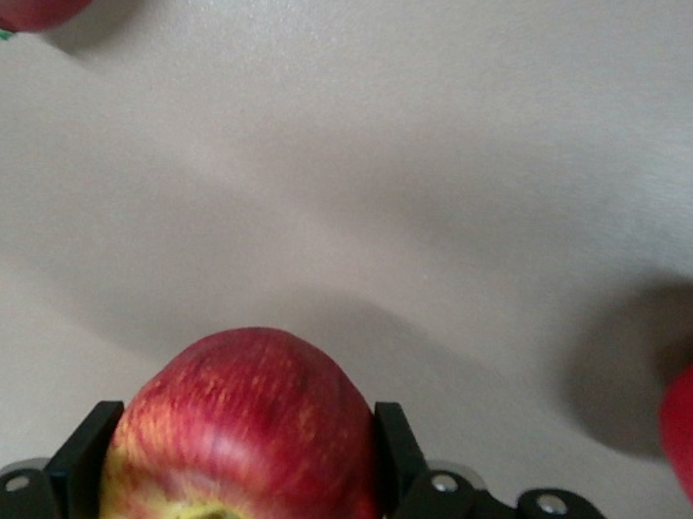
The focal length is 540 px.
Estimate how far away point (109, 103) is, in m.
0.219
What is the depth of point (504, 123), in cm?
19.6
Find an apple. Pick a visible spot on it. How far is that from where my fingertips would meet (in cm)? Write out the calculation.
Where the fingertips would meet: at (247, 440), depth: about 16.4 cm
Apple: at (241, 459), depth: about 11.0 cm
Forward = object depth - fingertip depth = 11.0 - 16.4 = -5.4 cm
Right of the fingertips: about 0.2 cm
Down from the fingertips: about -1.6 cm
Total distance = sqrt(forward^2 + right^2 + down^2) = sqrt((-5.4)^2 + 0.2^2 + (-1.6)^2) = 5.6 cm
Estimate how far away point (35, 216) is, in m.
0.241
